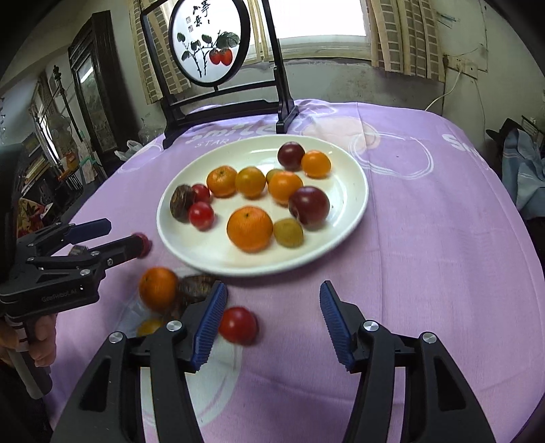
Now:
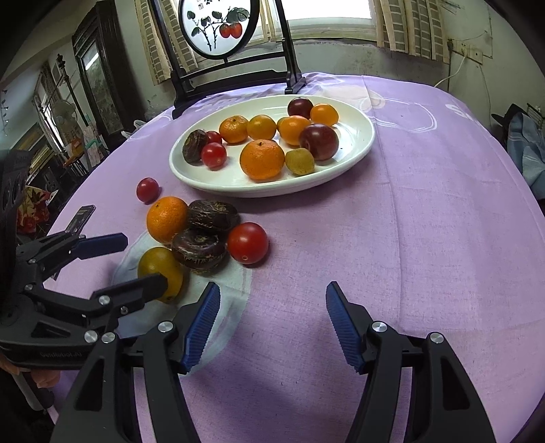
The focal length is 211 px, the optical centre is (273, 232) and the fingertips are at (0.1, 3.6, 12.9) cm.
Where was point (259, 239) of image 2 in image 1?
[246, 325]
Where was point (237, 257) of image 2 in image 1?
[226, 337]
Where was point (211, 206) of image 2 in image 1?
[197, 289]
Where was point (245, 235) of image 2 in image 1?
[233, 321]
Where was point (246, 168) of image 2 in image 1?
[234, 240]
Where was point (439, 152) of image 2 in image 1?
[435, 205]
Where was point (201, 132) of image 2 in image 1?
[187, 188]
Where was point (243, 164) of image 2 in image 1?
[230, 235]
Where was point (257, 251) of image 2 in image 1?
[245, 335]
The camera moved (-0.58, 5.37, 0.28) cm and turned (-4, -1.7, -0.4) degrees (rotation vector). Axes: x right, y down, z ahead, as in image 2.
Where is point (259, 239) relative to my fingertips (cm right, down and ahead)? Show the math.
Same point in image 1: (246, 325)
Lens distortion: too large to triangulate
Depth ≈ 14.4 cm
Right of the camera = (x - centre x) * depth / focal length = (259 - 273) * 14.4 / 211 = -1.0 cm
Down from the camera = (y - centre y) * depth / focal length = (239 - 232) * 14.4 / 211 = 0.5 cm
From the fingertips = (right, down, depth) - fingertips = (-1.0, 0.5, 14.4) - (0.1, 3.6, 12.9) = (-1.1, -3.1, 1.5) cm
Would closing now pinch that exact spot? no
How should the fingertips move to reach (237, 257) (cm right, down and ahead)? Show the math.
Same point in image 1: (226, 337)
Lens distortion: too large to triangulate
Depth ≈ 14.6 cm
Right of the camera = (x - centre x) * depth / focal length = (237 - 273) * 14.6 / 211 = -2.5 cm
Down from the camera = (y - centre y) * depth / focal length = (257 - 232) * 14.6 / 211 = 1.7 cm
From the fingertips = (right, down, depth) - fingertips = (-2.5, 1.7, 14.6) - (0.1, 3.6, 12.9) = (-2.6, -1.9, 1.7) cm
Would closing now pinch that exact spot? no
